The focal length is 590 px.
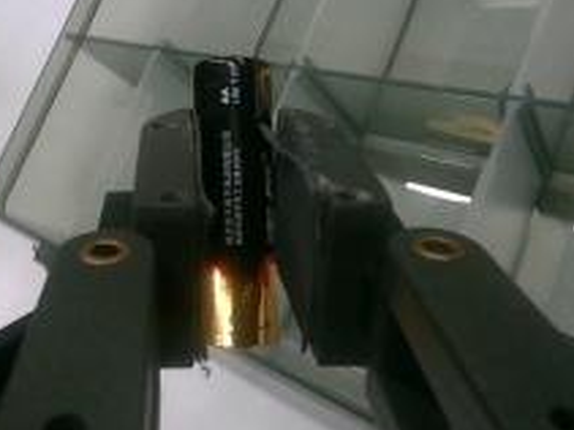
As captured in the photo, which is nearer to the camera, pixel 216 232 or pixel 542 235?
pixel 216 232

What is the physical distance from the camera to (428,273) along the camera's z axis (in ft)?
0.24

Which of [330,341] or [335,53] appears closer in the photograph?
[330,341]

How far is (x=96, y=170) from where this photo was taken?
211 mm

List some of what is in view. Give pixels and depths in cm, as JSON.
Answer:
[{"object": "box", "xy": [488, 53], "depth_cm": 16.4}]

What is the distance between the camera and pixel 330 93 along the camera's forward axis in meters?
0.15

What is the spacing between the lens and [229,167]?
0.331ft

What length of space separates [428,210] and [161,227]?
0.10m

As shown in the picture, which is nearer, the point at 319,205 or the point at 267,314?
the point at 319,205

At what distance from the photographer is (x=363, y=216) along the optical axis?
8.0cm

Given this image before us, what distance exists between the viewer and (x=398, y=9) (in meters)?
0.17

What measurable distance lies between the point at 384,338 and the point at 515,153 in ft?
0.19

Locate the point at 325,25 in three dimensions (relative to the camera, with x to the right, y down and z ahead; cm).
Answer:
(0.9, -4.5, 14.2)

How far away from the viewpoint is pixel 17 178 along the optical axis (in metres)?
0.18

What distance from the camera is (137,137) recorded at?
0.16 m

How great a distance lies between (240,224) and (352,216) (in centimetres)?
2.7

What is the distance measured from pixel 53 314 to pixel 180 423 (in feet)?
0.40

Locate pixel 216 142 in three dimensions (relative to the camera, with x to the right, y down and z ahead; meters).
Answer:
(-0.012, -0.012, 0.101)
